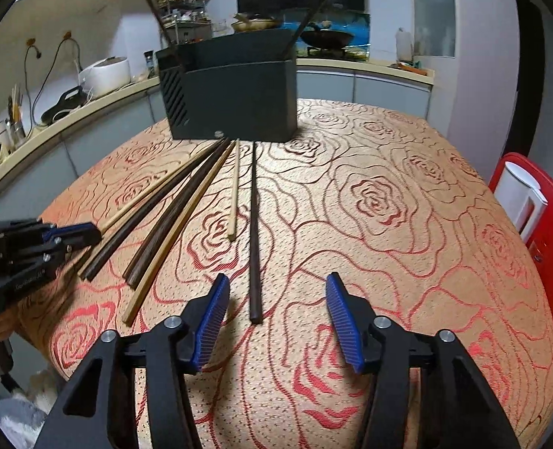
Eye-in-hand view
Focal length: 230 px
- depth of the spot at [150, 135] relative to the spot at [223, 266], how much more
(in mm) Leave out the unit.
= 245
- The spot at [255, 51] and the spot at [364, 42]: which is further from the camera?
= spot at [364, 42]
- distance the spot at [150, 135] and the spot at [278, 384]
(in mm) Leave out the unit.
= 477
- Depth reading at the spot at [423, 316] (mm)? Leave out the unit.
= 112
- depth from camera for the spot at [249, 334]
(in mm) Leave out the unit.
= 114
